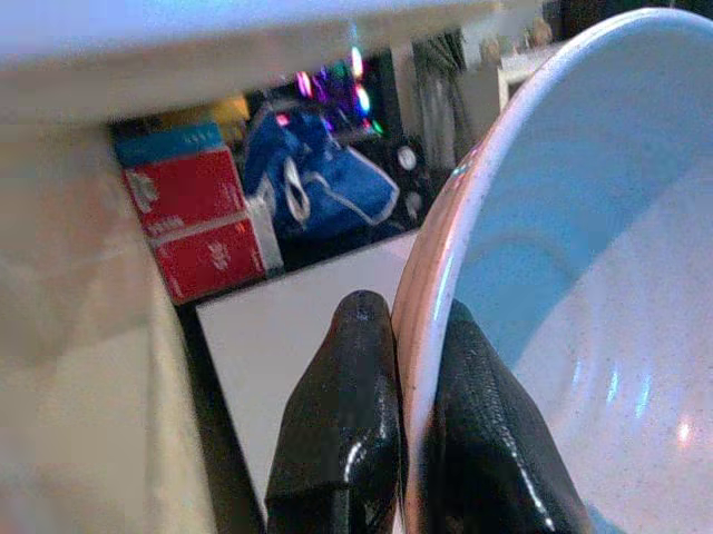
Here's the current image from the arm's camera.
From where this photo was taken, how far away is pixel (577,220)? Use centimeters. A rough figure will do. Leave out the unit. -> 14
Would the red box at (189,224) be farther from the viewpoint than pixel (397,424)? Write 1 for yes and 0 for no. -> 1
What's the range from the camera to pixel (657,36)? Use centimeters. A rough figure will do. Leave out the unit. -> 9
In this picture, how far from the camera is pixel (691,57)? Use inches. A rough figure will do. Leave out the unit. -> 4
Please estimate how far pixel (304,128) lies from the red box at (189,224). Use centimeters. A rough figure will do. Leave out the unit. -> 29
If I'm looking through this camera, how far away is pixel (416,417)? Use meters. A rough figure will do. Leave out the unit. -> 0.07
